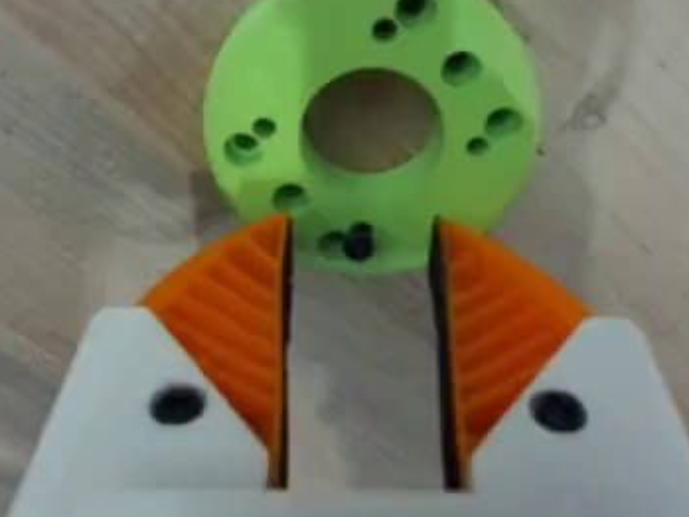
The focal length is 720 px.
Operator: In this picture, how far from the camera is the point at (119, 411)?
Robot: 4.7 in or so.
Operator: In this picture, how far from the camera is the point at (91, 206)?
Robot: 8.6 in or so.
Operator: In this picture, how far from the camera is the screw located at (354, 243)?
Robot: 8.4 in or so.
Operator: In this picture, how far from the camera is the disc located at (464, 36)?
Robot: 6.8 in or so.
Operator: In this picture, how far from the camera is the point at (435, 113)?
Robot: 7.9 in or so.
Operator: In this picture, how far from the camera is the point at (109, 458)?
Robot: 4.4 in or so.
